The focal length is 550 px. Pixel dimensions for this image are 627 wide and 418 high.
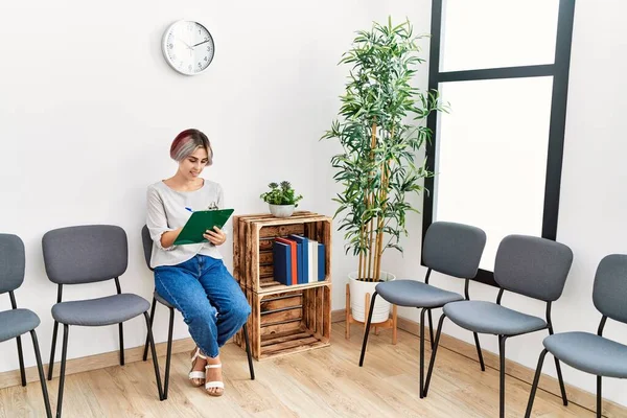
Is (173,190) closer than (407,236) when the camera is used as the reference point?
Yes

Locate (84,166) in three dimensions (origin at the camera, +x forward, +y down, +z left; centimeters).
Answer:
(297, -23, 124)

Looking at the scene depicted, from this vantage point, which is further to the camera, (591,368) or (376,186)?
(376,186)

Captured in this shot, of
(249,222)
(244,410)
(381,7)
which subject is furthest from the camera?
(381,7)

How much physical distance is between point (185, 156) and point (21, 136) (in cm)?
83

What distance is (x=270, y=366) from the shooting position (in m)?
3.20

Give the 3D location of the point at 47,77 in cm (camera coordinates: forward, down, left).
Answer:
(283, -68, 137)

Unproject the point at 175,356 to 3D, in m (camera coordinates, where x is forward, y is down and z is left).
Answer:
(3.32, 0.89, 0.84)

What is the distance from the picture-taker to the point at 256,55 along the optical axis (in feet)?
11.3

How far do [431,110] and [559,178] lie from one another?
0.91 meters

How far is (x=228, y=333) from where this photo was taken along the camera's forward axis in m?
2.89

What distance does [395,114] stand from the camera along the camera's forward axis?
3.33m

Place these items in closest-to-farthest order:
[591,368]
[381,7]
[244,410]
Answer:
1. [591,368]
2. [244,410]
3. [381,7]

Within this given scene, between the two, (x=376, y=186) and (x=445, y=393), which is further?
(x=376, y=186)

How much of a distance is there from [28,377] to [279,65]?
91.0 inches

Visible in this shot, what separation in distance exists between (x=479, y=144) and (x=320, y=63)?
3.85 feet

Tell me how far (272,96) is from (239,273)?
115 centimetres

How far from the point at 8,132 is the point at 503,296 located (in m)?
2.79

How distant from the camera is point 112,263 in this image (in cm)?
299

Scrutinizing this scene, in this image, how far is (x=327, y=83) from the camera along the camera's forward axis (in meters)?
3.73

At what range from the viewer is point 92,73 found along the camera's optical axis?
2947mm

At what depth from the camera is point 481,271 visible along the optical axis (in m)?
3.29

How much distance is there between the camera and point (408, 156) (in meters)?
3.44
